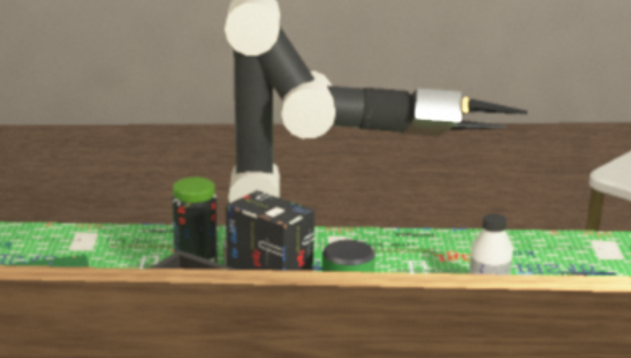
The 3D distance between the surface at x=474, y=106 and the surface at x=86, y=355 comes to 2.5 ft.
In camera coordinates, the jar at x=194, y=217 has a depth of 5.0 ft.
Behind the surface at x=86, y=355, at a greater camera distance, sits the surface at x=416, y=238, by 2.9 ft.
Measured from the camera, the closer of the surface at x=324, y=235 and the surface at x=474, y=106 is the surface at x=474, y=106.
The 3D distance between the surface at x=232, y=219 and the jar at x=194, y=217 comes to 0.4 ft.
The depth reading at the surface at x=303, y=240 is 4.6 ft.
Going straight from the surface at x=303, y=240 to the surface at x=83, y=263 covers 1.1 ft.
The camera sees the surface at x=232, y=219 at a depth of 4.6 ft.
